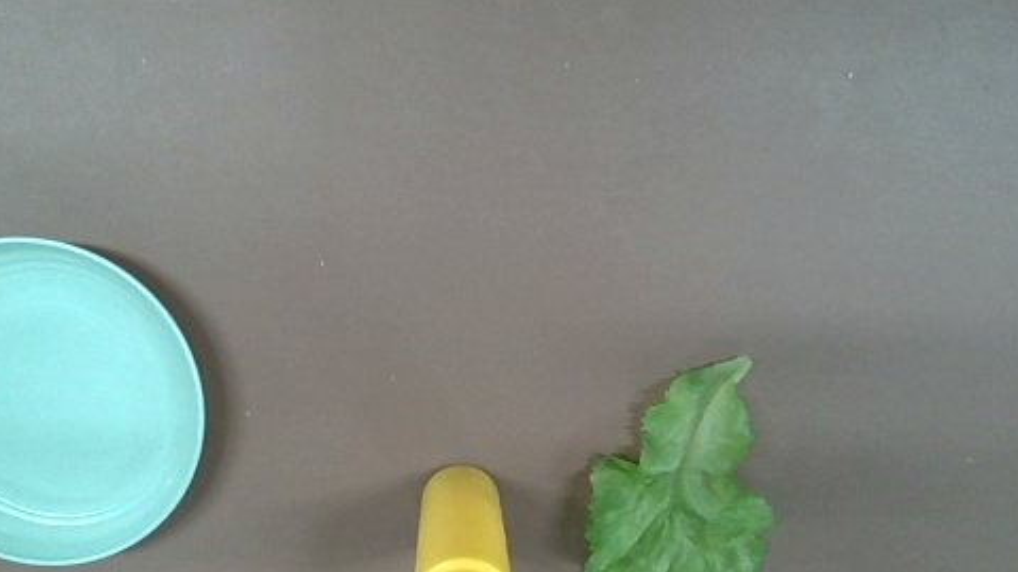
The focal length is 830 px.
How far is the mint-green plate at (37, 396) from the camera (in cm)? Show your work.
Actual span ≈ 19.6 cm
Edges: (36, 239), (36, 562)
Span in pixels = 562 - 239 = 323 px
Distance from the camera = focal length × actual span / span in pixels = 830 × 19.6 / 323 = 50.4 cm
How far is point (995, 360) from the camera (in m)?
0.485
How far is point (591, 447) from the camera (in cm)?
50.1
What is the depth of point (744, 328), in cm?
48.5
